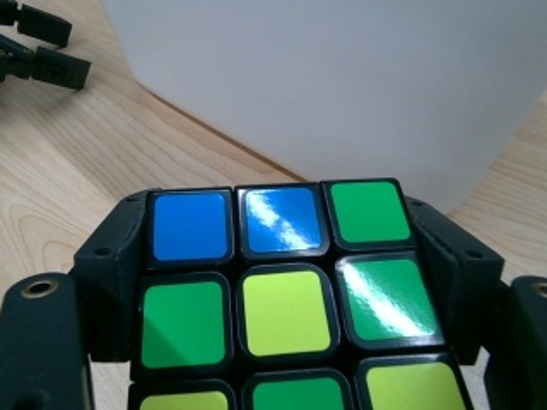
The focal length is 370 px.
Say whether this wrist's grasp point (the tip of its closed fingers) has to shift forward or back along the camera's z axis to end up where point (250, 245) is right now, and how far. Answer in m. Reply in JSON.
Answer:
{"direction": "back", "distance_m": 0.031}

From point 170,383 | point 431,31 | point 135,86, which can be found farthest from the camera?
point 135,86

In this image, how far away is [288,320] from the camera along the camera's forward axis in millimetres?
73

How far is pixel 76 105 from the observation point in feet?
0.912

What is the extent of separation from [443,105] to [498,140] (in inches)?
1.14

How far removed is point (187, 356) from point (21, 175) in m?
0.235

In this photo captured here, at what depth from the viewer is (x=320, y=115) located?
0.164 metres

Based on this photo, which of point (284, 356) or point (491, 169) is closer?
point (284, 356)

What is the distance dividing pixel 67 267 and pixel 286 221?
16.4 cm

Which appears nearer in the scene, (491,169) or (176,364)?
(176,364)

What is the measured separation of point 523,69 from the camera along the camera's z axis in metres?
0.112

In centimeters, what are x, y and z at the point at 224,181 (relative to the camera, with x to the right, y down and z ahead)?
(-3.0, -1.4, 22.7)

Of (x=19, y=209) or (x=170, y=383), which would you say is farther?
(x=19, y=209)

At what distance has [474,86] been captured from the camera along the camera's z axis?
0.118 metres

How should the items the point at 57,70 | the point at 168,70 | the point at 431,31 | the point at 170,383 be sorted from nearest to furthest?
the point at 170,383 < the point at 431,31 < the point at 168,70 < the point at 57,70

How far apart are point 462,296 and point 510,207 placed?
0.526 feet

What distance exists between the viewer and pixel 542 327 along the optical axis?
61mm

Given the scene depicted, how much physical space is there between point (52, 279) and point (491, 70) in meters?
0.125

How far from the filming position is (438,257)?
0.078m

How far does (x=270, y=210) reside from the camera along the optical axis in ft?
0.286

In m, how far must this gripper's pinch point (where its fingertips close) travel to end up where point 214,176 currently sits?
0.125

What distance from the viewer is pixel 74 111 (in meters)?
0.273

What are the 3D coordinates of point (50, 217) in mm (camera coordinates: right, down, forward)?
(-137, 8, 216)

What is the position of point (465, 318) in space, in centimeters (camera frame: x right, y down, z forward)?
(3.7, 2.2, 7.6)

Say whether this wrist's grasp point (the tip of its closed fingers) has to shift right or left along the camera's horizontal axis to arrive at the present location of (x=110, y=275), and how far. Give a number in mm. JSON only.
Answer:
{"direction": "left", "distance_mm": 29}

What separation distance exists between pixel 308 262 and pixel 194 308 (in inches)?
1.04

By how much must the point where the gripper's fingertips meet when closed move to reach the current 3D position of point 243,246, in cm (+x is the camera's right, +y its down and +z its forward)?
(-0.5, 0.3, -3.1)
